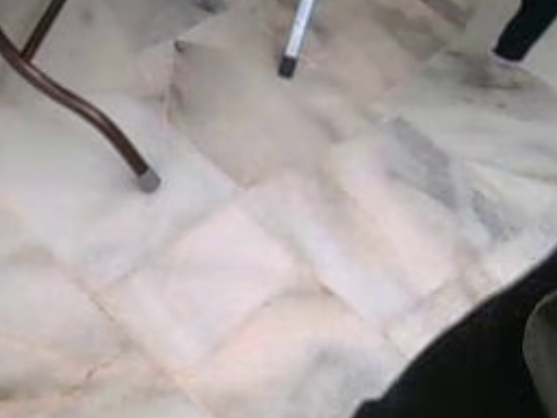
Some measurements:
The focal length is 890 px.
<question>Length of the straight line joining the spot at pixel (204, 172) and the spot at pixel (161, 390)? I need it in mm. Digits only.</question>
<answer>328</answer>
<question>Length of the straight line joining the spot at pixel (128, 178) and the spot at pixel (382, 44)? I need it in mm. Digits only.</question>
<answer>526</answer>
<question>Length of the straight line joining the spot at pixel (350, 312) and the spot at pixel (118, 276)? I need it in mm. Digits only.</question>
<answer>269</answer>
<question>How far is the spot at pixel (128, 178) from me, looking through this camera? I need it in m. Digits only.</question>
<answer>1.065</answer>
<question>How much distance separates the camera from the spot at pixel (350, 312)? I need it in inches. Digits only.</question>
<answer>39.9</answer>
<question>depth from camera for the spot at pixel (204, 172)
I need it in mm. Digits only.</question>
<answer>1108</answer>
